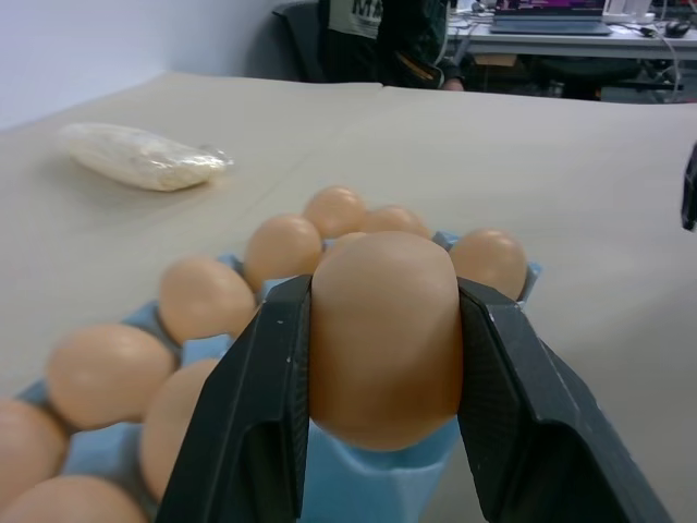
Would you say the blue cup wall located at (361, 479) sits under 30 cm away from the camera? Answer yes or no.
yes
